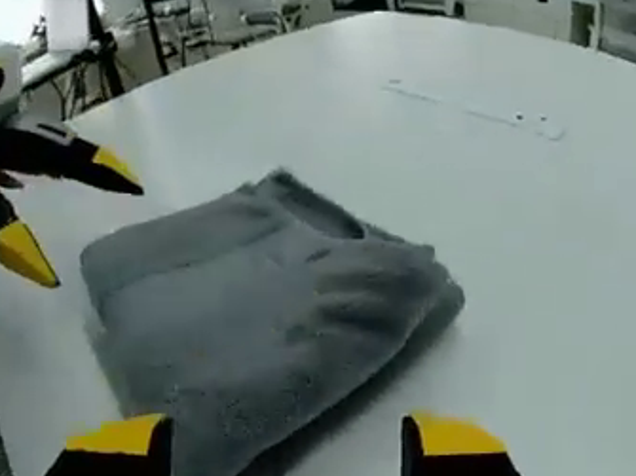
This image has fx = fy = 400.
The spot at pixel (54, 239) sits 13.6 in from the camera.
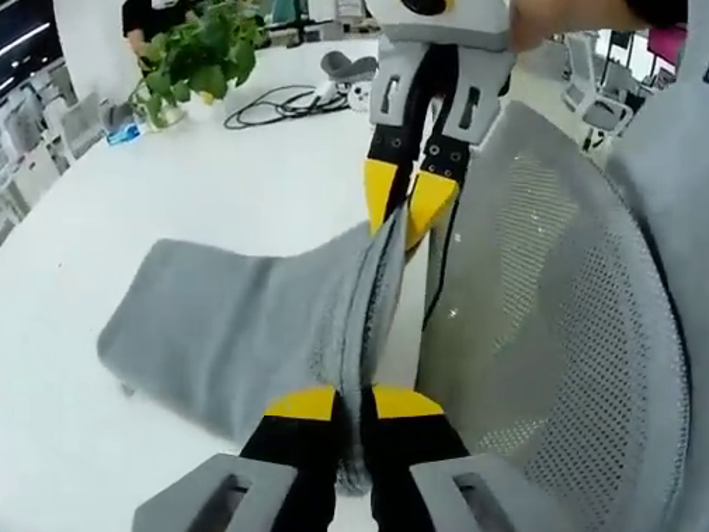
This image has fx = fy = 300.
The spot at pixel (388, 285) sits 5.7 in from the camera.
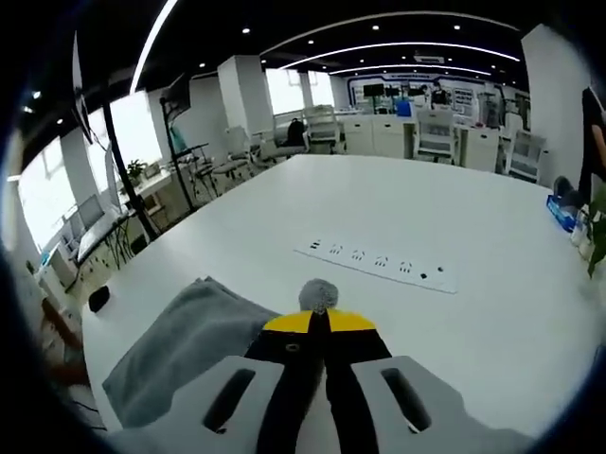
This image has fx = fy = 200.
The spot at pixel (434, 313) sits 8.2 in from the camera.
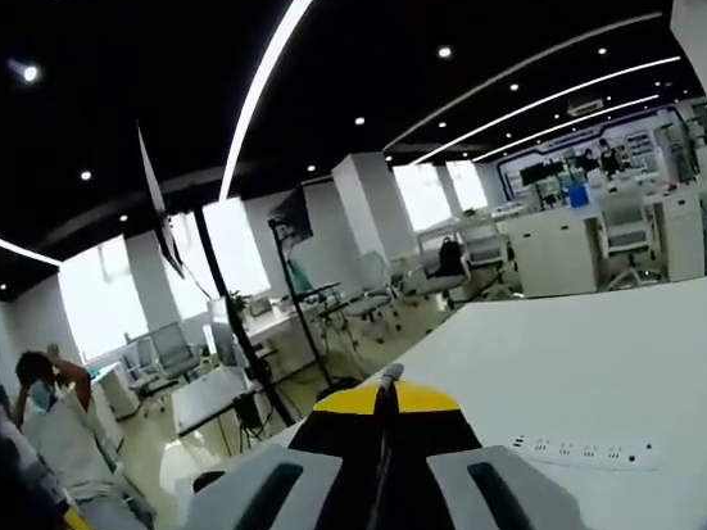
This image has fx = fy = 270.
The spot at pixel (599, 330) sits 17.2 in from the camera.
